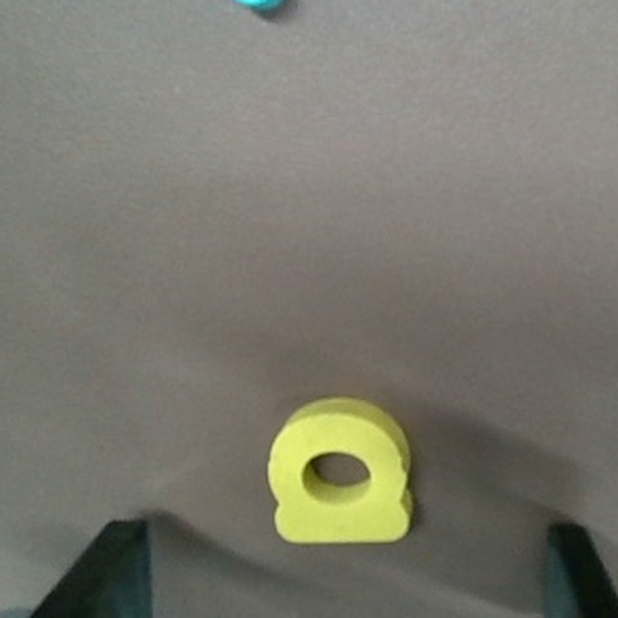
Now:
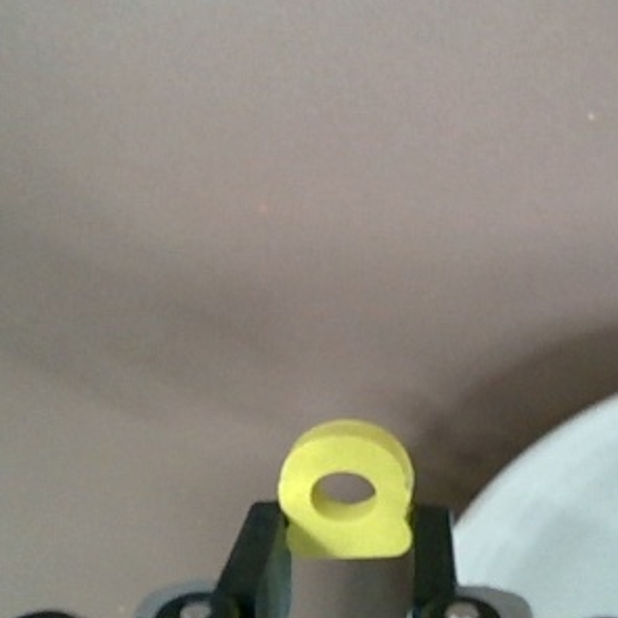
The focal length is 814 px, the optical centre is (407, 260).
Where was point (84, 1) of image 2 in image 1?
[495, 35]
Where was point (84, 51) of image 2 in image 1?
[492, 112]
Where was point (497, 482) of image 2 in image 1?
out of view
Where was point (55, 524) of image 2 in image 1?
out of view
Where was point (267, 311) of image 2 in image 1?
out of view
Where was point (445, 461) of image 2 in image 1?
out of view
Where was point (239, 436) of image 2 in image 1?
out of view
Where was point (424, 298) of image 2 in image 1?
out of view
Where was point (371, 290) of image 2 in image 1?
out of view
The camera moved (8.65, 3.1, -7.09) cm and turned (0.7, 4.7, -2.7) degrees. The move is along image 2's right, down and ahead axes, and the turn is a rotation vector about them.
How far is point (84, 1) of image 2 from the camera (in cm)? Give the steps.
Match in image 1: (495, 35)
Lens distortion: small
Corrected for the turn = (495, 35) rotated by (-0.7, -4.7, 2.7) degrees = (438, 50)
Parallax in x = 438 − 84 = 354 px
Pixels from centre = 438 − 407 = 31 px
Depth = (focal length × move right − pixels from centre × move ahead) ÷ parallax = (814 × 8.65 − 31 × (-7.09)) ÷ 354 = (7041.1 − (-219.79)) ÷ 354 = 7260.89 ÷ 354 = 20.5 cm
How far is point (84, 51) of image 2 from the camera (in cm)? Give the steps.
Match in image 1: (492, 112)
Lens distortion: small
Corrected for the turn = (492, 112) rotated by (-0.7, -4.7, 2.7) degrees = (431, 126)
Parallax in x = 431 − 84 = 347 px
Pixels from centre = 431 − 407 = 24 px
Depth = (focal length × move right − pixels from centre × move ahead) ÷ parallax = (814 × 8.65 − 24 × (-7.09)) ÷ 347 = (7041.1 − (-170.16)) ÷ 347 = 7211.26 ÷ 347 = 20.8 cm
